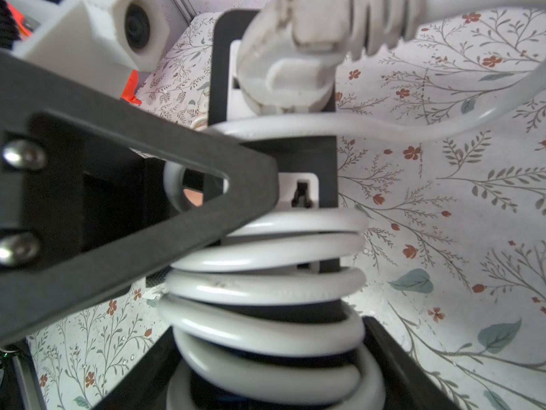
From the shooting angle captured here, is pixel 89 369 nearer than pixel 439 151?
No

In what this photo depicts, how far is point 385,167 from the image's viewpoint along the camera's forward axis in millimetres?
251

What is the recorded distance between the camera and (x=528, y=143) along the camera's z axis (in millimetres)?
207

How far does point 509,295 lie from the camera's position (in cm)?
17.5

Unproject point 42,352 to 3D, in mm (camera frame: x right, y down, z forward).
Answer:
(-341, 204, 346)

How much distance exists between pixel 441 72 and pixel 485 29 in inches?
2.84

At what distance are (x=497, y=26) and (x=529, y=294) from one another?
0.28m

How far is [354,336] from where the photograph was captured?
0.06 meters

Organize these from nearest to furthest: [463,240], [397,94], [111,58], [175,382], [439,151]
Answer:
[175,382]
[111,58]
[463,240]
[439,151]
[397,94]

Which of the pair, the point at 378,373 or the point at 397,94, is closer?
the point at 378,373

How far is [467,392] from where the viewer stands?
0.541 ft

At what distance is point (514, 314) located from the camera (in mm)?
170

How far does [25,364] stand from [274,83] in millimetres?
531

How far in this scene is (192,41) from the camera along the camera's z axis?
1.812ft

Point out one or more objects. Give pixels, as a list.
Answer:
- power strip (309, 152)

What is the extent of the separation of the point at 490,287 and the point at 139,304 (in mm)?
381

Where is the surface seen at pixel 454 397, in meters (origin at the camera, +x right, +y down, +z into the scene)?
(0.132, 0.130, 0.166)

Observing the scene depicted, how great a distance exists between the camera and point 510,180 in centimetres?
20.2
